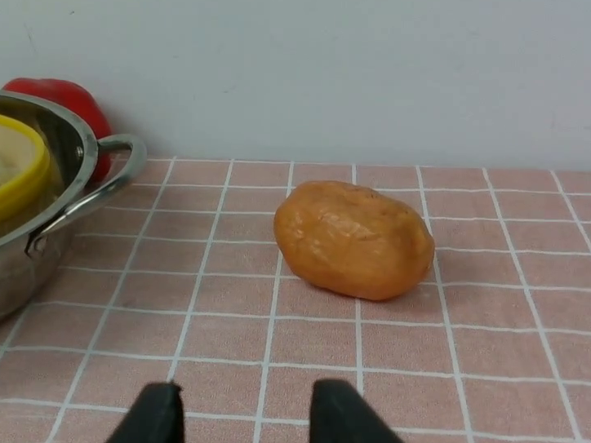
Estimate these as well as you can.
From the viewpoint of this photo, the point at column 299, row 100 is 0.531 meters away.
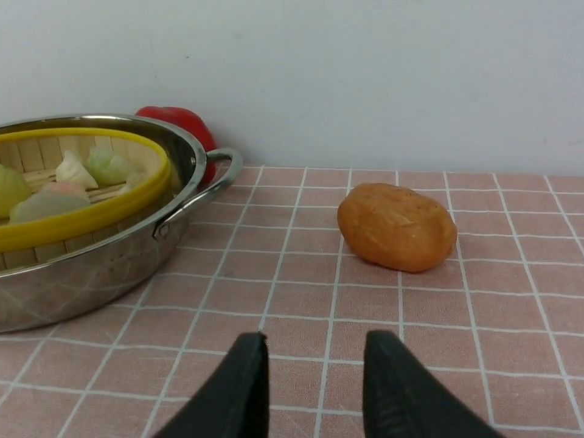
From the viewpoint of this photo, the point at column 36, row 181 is 0.453 meters away.
